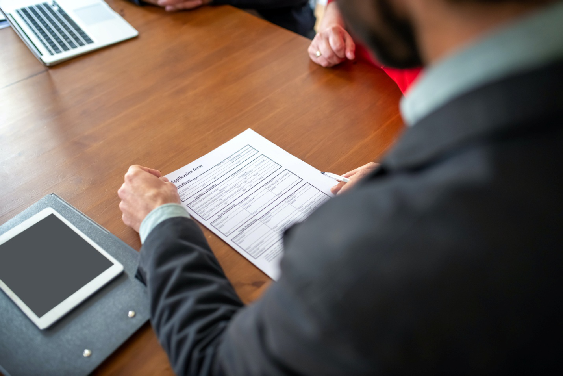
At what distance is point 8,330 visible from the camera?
0.62 metres

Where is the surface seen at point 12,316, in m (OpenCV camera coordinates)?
(-0.42, 0.20, 0.63)

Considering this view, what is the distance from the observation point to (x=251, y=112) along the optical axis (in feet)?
3.45

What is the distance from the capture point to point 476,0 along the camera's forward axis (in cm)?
36

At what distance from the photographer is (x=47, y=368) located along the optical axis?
576 mm

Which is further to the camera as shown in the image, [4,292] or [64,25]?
[64,25]

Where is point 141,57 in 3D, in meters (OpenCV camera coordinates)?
(-0.43, -0.40, 1.23)

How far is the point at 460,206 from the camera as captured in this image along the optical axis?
33 centimetres

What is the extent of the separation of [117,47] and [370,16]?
1021 millimetres

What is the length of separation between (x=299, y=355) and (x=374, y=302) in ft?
0.32

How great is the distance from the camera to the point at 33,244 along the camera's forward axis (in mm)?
715

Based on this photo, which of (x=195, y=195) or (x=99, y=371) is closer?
(x=99, y=371)

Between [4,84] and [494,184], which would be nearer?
[494,184]

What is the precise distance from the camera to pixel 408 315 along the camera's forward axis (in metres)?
0.34

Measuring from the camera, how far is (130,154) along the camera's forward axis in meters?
0.93

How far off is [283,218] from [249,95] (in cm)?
45

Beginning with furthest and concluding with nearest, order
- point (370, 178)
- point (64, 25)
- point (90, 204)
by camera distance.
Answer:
point (64, 25) → point (90, 204) → point (370, 178)

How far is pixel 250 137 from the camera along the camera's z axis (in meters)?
0.98

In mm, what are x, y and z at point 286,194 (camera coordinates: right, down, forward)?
(11, 14, 839)

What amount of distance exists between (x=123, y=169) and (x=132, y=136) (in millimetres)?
114

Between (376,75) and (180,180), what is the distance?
26.1 inches

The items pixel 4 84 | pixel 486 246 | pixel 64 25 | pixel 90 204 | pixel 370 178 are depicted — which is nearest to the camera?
pixel 486 246

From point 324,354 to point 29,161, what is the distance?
32.7 inches
